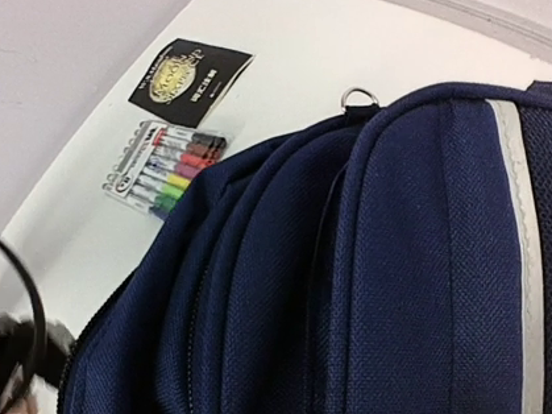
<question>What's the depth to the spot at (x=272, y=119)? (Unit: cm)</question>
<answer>43.5 cm</answer>
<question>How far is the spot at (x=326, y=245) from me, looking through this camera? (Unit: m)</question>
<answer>0.108 m</answer>
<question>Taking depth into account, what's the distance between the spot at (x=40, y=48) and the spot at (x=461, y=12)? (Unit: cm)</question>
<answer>51.7 cm</answer>
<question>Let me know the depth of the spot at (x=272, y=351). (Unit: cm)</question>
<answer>9.3 cm</answer>
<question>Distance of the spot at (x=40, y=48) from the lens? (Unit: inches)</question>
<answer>21.1 in</answer>
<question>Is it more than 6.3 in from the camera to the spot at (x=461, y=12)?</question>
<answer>yes</answer>
